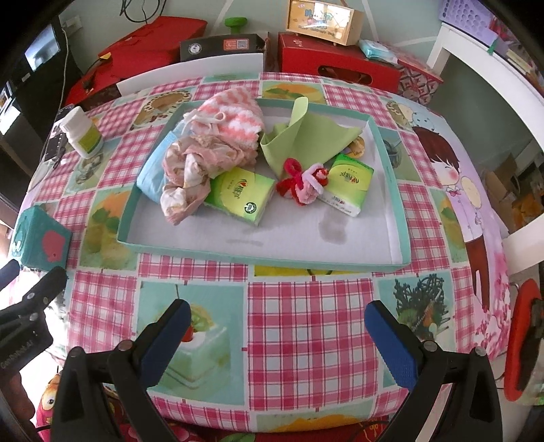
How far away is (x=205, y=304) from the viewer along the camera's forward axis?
180 millimetres

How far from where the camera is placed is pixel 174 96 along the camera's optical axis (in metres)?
0.30

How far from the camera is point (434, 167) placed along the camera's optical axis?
262 millimetres

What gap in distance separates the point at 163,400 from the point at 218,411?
5.9 cm

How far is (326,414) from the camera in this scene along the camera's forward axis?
14.1 cm

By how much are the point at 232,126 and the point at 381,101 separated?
1.109 feet

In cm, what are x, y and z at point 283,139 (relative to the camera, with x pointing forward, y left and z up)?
(18.6, -0.8, 9.7)

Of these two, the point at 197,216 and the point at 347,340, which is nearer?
the point at 347,340

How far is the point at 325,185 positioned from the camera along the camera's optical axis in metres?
0.20

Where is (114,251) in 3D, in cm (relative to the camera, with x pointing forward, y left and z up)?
(19.6, 19.4, -1.4)

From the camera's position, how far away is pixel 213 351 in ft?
0.54

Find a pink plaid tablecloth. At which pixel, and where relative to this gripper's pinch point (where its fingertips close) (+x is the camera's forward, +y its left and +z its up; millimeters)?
(306, 316), offset (50, -27, -33)

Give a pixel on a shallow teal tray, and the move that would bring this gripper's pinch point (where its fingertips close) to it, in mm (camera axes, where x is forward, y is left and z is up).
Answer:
(272, 260), offset (43, 4, 20)

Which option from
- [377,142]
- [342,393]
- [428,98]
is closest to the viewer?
[342,393]

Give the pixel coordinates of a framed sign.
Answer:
[323,20]

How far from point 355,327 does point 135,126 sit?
17.84 inches

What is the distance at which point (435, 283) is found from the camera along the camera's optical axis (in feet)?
0.62

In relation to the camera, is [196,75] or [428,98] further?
[428,98]

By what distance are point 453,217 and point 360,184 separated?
17.3cm

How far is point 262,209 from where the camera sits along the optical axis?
0.642 ft
